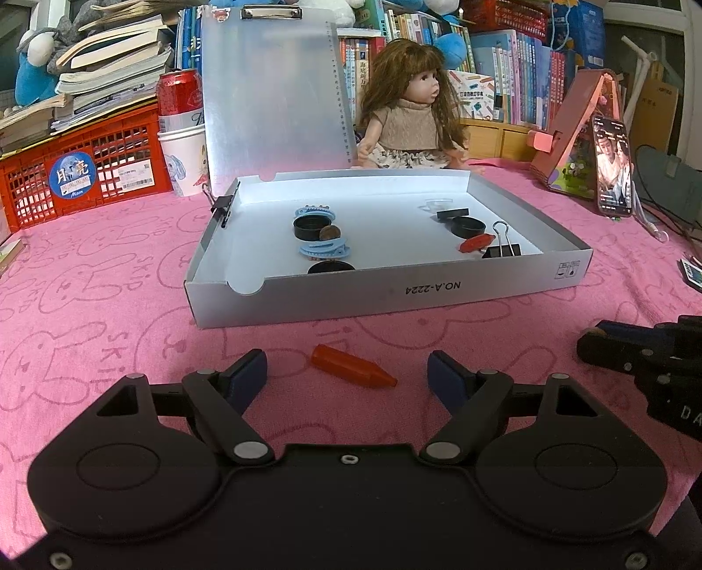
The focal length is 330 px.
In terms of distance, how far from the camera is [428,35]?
1.698 feet

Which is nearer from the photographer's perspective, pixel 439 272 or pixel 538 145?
pixel 439 272

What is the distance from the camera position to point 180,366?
162mm

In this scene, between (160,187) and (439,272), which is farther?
(160,187)

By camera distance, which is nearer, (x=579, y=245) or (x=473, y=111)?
(x=579, y=245)

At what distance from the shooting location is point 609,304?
0.214 meters

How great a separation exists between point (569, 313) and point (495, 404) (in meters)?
0.178

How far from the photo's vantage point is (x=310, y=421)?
14.0 cm

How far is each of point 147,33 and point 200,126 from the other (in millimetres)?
189

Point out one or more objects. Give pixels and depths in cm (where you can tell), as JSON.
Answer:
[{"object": "phone", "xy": [613, 166], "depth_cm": 38.3}, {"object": "red can", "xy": [177, 91], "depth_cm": 33.2}, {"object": "brown ball", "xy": [329, 233], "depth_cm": 27.2}, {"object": "black binder clip", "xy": [501, 250]}, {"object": "orange-red crayon", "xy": [353, 372], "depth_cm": 15.8}, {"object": "red crate", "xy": [88, 175], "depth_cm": 39.2}]

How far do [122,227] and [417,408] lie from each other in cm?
38.6

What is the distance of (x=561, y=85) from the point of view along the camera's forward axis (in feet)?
1.946

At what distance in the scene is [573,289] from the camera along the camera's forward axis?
0.758 feet

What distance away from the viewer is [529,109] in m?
0.622

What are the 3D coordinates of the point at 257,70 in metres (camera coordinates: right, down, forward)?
(-0.139, -0.311, 0.412)

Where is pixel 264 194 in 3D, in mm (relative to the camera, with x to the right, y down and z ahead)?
(-99, -97, 369)

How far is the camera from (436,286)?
199 mm

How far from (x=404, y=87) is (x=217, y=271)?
0.385 metres
